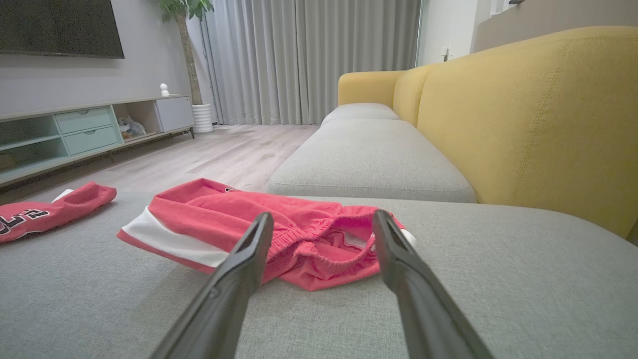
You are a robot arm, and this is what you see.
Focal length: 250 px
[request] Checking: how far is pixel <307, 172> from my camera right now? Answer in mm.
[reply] 678 mm.
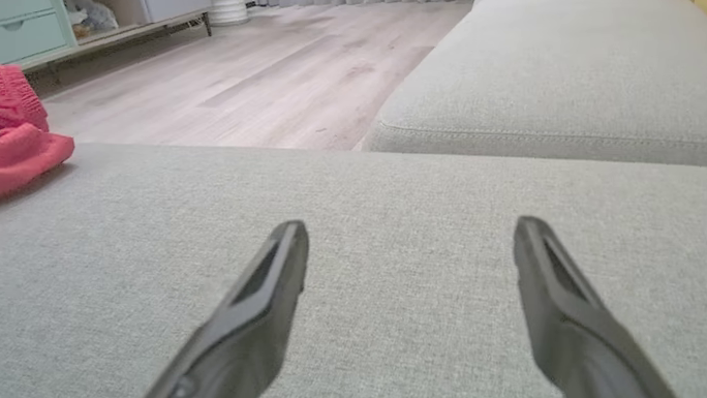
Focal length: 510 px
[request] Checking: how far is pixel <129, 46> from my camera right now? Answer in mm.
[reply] 3066 mm.
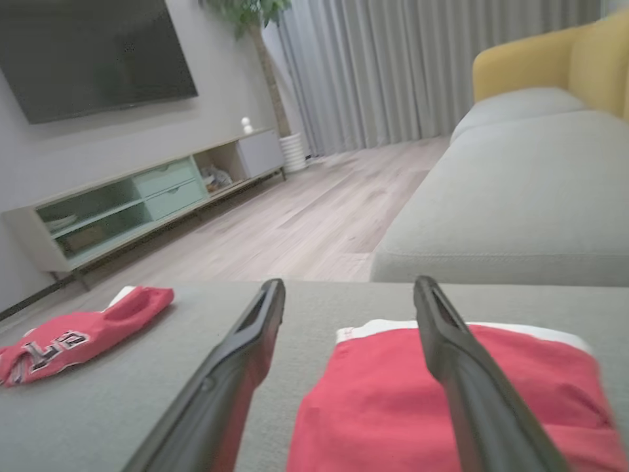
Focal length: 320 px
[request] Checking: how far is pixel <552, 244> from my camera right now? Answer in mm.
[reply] 413 mm.
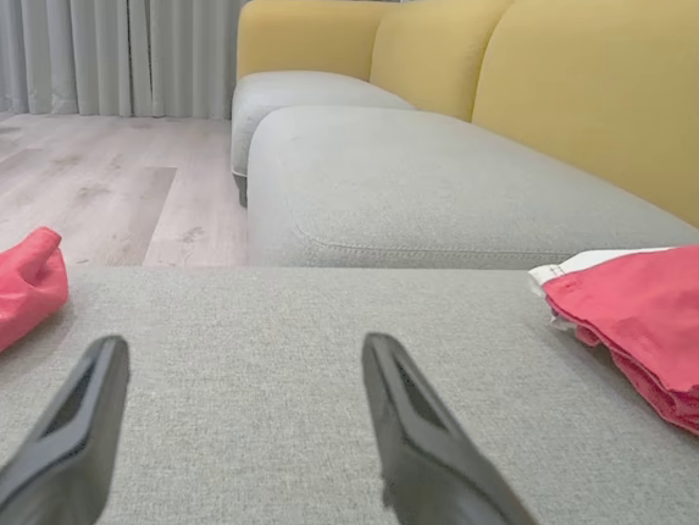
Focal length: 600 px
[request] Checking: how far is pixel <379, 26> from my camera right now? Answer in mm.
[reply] 2777 mm.
